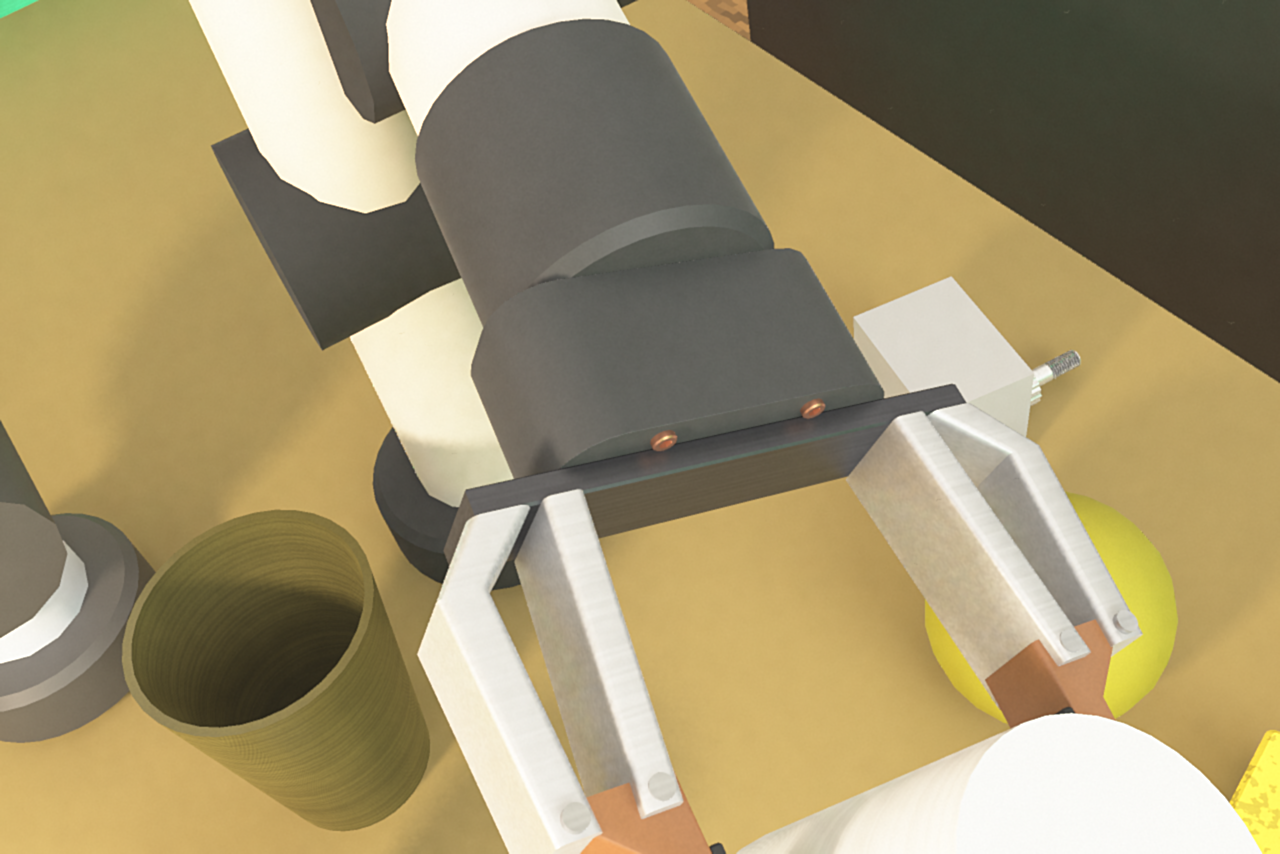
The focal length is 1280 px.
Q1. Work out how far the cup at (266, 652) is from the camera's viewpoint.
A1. around 0.471 meters

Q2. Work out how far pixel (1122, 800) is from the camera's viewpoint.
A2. around 0.186 meters

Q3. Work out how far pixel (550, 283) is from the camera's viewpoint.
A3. around 0.245 meters

